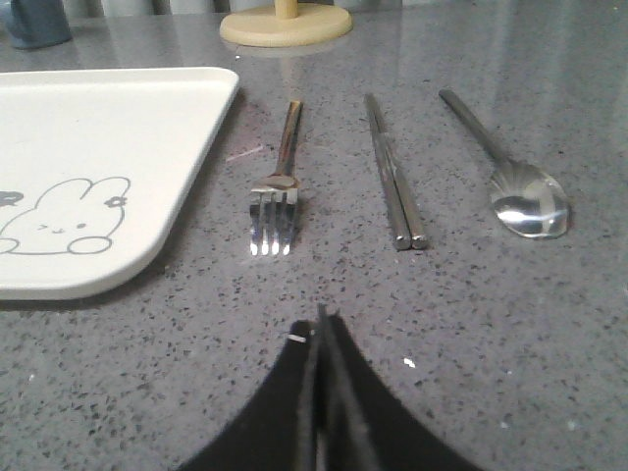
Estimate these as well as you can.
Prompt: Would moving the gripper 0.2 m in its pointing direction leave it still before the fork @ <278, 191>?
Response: no

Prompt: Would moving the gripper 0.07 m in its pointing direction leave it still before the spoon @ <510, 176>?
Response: yes

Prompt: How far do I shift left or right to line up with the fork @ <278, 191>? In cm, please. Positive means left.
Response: 1.9

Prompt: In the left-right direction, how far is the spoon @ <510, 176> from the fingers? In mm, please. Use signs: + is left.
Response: -98

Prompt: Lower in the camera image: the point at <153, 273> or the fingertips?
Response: the fingertips

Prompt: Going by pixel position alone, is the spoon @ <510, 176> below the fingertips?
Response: no

